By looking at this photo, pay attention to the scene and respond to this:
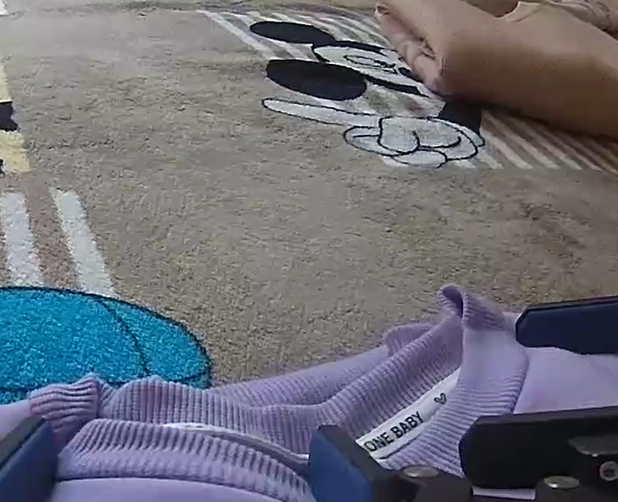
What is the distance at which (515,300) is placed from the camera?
26.7cm

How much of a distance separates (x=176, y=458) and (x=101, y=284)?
0.097 m

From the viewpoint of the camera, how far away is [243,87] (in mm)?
399

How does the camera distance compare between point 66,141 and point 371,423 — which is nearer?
point 371,423

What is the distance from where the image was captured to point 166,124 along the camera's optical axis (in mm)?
337

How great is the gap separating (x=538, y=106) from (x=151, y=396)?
39.4 centimetres

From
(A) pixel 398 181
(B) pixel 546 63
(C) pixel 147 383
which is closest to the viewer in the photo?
(C) pixel 147 383

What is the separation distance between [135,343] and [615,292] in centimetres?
22.7

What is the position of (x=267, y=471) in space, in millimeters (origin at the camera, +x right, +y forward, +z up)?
(-9, 143, -51)

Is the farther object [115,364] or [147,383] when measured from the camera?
[115,364]

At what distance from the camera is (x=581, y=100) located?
0.456 m

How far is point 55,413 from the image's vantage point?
146 millimetres

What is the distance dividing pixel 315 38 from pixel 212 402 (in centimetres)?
40.9

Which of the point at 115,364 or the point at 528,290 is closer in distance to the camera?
the point at 115,364

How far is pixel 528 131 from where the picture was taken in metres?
0.443

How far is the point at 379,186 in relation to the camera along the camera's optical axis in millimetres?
325

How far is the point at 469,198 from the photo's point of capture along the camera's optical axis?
1.111 feet

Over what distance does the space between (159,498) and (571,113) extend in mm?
435

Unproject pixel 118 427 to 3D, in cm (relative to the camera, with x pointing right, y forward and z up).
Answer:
(-4.5, 14.7, -4.3)

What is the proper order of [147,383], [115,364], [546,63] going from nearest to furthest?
1. [147,383]
2. [115,364]
3. [546,63]

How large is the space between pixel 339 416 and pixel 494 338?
0.218 ft

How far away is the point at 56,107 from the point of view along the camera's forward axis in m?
0.332

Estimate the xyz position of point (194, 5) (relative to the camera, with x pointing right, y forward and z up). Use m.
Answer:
(-0.097, 0.550, 0.224)
